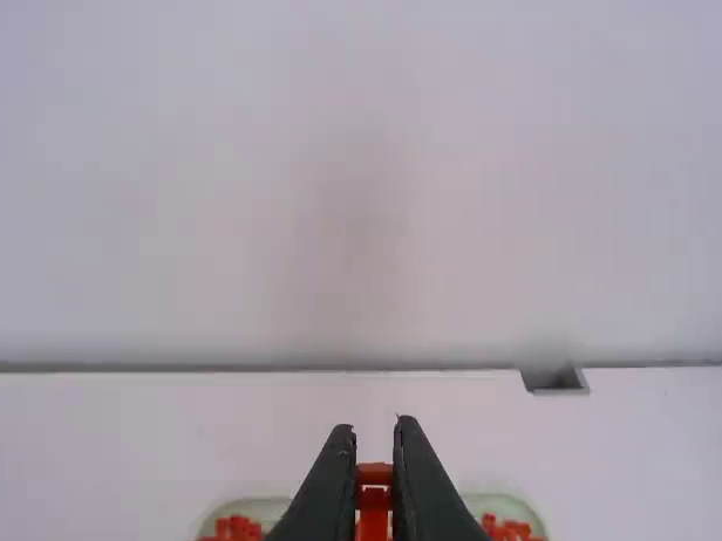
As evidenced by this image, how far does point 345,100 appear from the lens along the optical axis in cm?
30.4

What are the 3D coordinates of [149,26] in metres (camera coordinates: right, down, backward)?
(-0.125, -0.145, -0.274)

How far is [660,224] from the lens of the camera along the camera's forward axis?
0.375 m

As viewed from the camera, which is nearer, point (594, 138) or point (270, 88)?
point (270, 88)

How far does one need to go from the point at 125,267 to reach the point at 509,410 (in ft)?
1.211

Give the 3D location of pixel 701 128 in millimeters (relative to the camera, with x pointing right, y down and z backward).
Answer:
(246, -103, -322)

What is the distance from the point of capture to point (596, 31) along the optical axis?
280mm

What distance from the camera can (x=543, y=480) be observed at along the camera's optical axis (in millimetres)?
382

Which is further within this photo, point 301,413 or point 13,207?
point 301,413

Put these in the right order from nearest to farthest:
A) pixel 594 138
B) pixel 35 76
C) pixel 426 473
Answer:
pixel 426 473 → pixel 35 76 → pixel 594 138

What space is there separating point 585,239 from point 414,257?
0.480ft

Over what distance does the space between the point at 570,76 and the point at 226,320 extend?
0.344 meters

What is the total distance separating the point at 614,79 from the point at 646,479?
332 mm

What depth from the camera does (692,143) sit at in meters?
0.329

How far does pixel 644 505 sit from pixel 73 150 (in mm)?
520

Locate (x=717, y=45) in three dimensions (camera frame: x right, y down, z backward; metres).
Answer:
(0.229, -0.145, -0.287)

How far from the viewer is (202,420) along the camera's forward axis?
0.411 meters

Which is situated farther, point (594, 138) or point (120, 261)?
point (120, 261)

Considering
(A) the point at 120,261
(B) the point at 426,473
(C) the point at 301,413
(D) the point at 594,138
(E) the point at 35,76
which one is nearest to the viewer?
(B) the point at 426,473

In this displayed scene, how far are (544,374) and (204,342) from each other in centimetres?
35.1

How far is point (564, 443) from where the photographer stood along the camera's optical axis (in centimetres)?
40.8

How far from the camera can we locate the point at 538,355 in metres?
0.479

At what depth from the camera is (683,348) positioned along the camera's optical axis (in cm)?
48.1
